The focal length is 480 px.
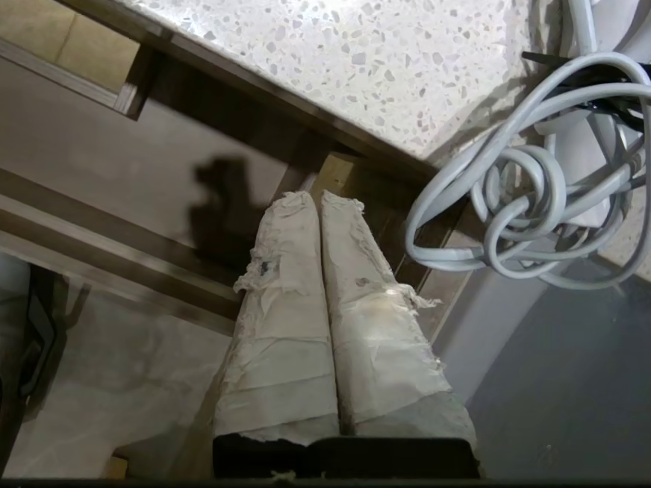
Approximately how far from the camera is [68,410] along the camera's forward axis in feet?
3.442

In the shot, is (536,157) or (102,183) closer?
(536,157)

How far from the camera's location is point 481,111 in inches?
8.63

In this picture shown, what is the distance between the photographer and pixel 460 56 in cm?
21.2

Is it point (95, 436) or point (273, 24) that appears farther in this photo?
point (95, 436)

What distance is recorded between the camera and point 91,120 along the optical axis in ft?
2.042

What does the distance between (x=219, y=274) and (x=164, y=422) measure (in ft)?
2.013

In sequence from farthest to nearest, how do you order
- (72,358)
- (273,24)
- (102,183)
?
(72,358), (102,183), (273,24)

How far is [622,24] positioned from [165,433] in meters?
1.199

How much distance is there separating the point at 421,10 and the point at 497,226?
0.319 ft

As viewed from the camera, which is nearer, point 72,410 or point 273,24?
point 273,24

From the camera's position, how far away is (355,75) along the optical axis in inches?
8.00

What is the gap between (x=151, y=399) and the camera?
1.105 metres

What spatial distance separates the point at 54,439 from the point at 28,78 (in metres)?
0.863

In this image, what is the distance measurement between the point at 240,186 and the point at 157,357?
57.7 centimetres

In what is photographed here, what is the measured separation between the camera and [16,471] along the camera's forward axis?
41.41 inches

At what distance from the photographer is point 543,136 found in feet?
0.697

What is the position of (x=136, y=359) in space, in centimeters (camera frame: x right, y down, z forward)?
(-43.9, 26.9, 107.2)

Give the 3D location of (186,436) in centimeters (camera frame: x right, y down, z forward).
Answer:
(-34.2, 47.4, 114.6)

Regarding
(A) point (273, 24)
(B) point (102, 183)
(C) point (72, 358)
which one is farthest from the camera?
(C) point (72, 358)

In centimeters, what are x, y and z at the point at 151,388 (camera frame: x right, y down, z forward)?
(-41.2, 34.4, 109.9)

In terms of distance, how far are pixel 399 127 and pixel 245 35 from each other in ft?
0.252

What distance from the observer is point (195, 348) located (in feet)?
3.633
